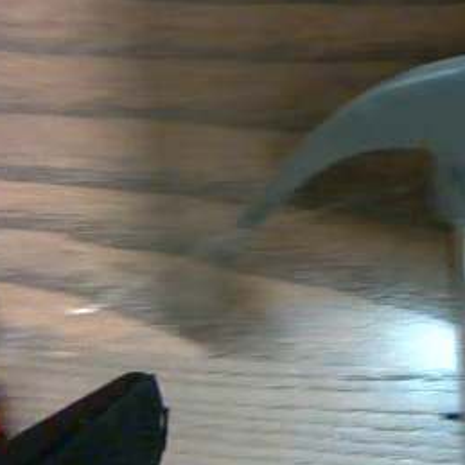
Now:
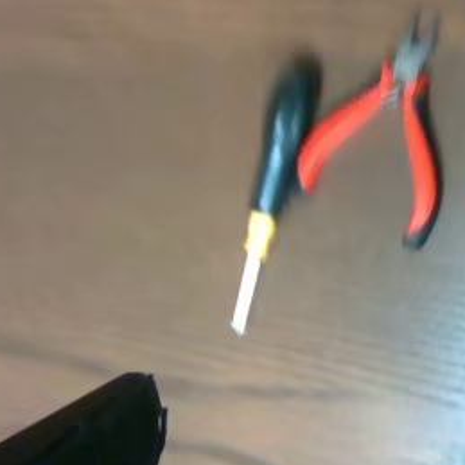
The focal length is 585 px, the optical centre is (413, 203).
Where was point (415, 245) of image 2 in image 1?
out of view
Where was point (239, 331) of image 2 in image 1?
out of view
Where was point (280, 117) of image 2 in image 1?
out of view
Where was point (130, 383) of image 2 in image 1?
on the gripper
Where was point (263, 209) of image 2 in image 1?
out of view
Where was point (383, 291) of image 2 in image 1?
out of view
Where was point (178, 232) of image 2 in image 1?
out of view
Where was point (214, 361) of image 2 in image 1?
out of view
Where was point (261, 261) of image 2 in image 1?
out of view
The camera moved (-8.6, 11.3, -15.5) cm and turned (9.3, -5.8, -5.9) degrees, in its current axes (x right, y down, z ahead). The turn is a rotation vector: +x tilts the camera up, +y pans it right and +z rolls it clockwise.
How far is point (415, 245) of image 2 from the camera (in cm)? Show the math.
Match in image 1: out of view, so can't triangulate
Depth by eye ≈ 28.9 cm
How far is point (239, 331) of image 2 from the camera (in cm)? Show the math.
Match in image 1: out of view, so can't triangulate
Depth by eye ≈ 32.9 cm
